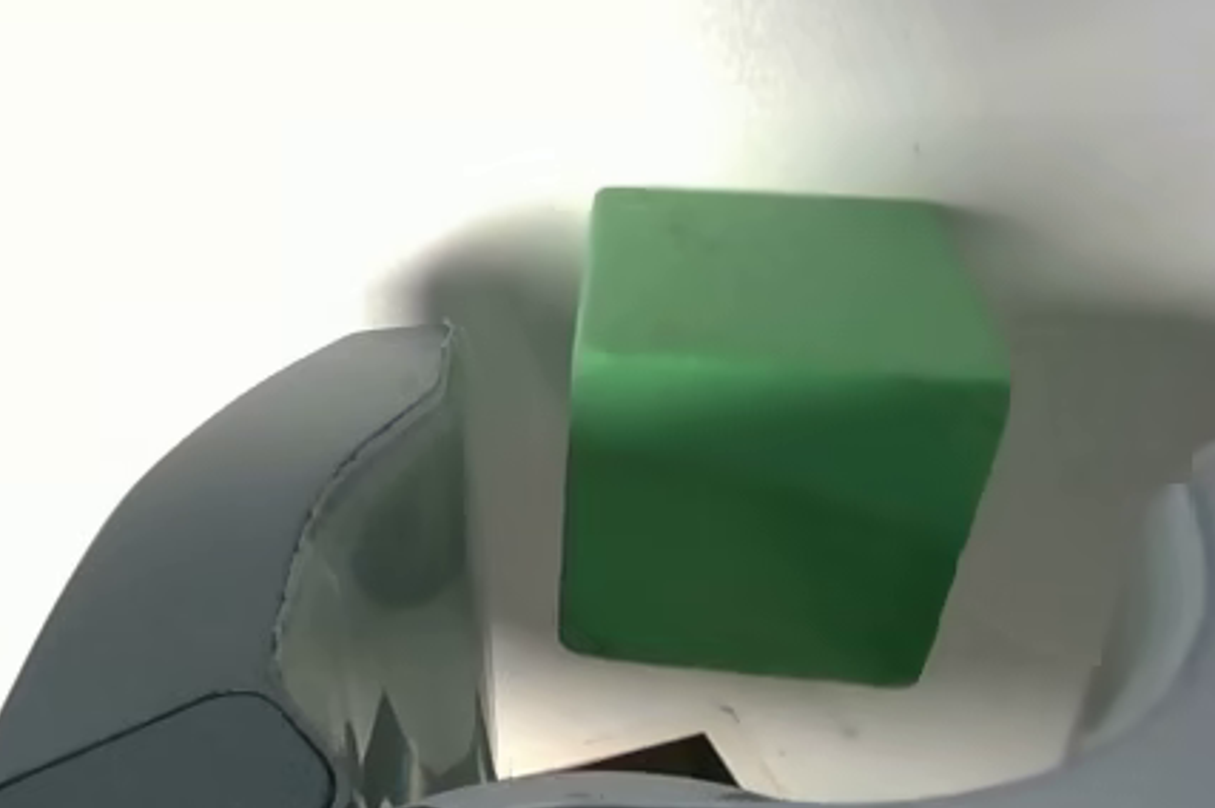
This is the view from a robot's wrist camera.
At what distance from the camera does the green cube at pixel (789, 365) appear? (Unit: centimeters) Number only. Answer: 10.0
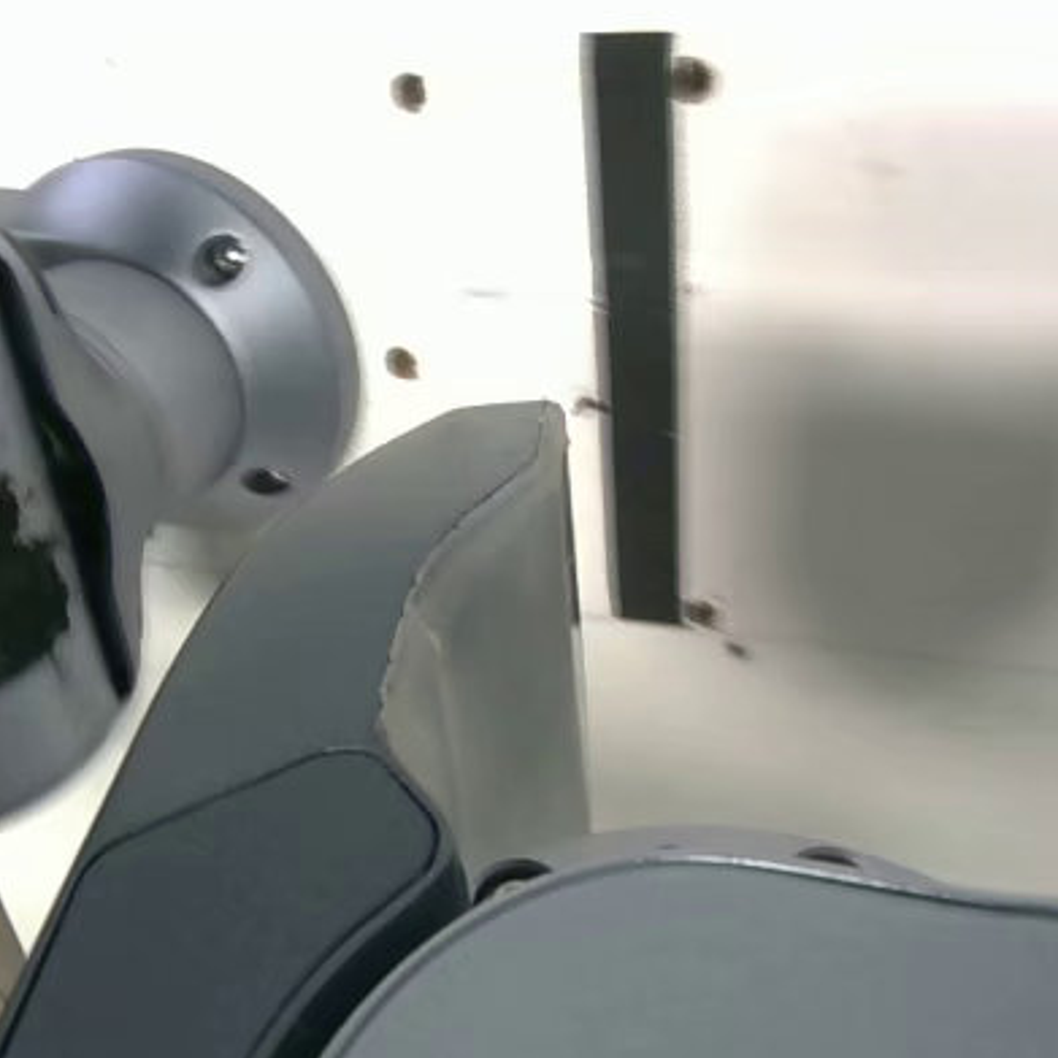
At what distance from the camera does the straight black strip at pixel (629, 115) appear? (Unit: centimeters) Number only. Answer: 22.7
